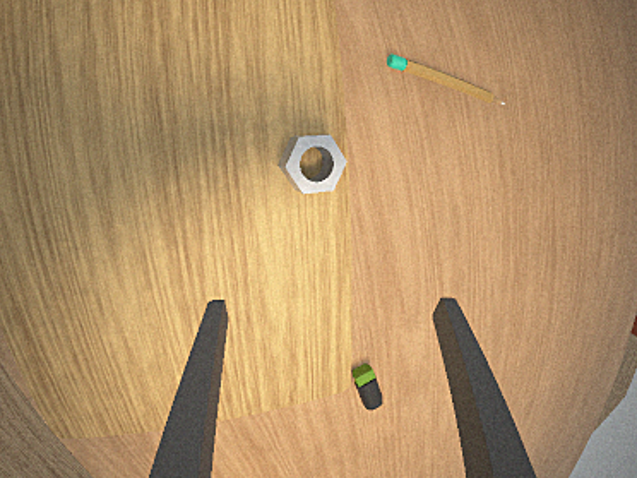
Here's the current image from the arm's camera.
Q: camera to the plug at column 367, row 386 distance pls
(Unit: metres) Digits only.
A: 0.264
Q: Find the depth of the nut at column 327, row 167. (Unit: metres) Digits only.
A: 0.211
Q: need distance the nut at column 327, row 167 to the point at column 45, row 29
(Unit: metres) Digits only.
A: 0.189
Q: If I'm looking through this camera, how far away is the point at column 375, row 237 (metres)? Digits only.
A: 0.246
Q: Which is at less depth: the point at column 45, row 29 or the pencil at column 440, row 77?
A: point at column 45, row 29
